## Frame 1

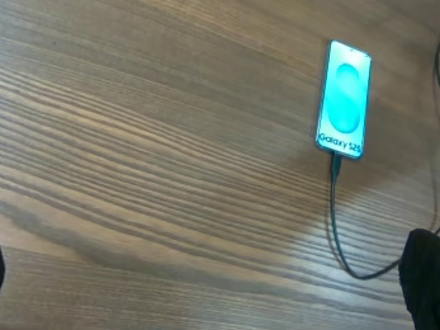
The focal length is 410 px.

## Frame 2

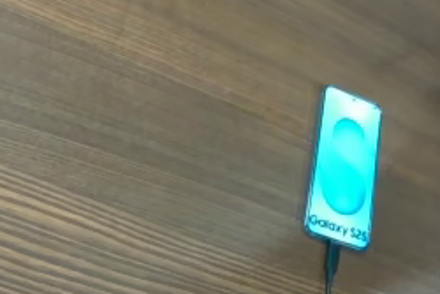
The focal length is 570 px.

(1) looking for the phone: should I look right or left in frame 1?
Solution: Right.
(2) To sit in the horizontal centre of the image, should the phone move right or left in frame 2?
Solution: Left.
